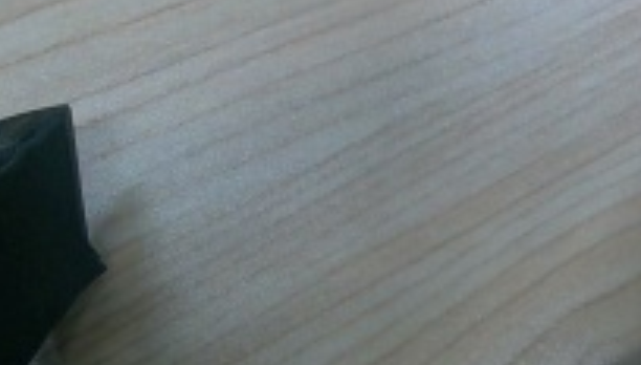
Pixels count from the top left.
lens-to-pixel (548,284) distance = 3.8 inches.
measured depth of pixel (102,306) = 3.8 inches.
sensor-to-pixel (620,102) distance = 4.1 inches.
depth of pixel (344,240) = 3.9 inches.
